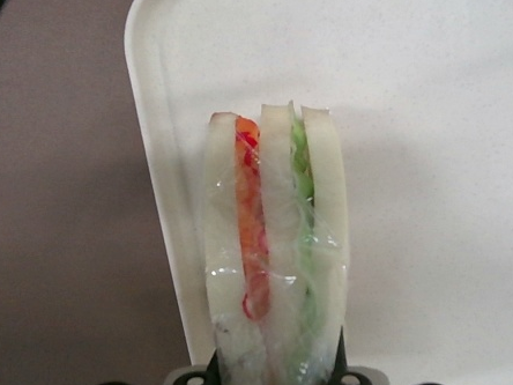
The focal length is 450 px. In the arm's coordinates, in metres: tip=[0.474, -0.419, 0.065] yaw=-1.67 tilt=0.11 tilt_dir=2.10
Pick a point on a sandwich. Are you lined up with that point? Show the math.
Sandwich: at (276, 266)
Going straight down, the gripper lands at: (286, 346)
Gap right in the picture ≈ -0.002 m
Gap up in the picture ≈ 0.032 m
Picture right, in the arm's axes = (cos(yaw), sin(yaw)) = (cos(-1.67), sin(-1.67)) = (-0.099, -0.995)
Picture up, in the arm's axes = (-sin(yaw), cos(yaw)) = (0.995, -0.099)
Move = gap right × picture right + gap up × picture up = -0.002 × (-0.099, -0.995) + 0.032 × (0.995, -0.099) = (0.032, -0.001) m
New position = tip + move = (0.474, -0.419) + (0.032, -0.001) = (0.506, -0.420) m
Distance to move = √(0.032² + (-0.001)²) = 0.032 m
Lined up (within 0.02 m)? 0.032 ≥ 0.02, so no
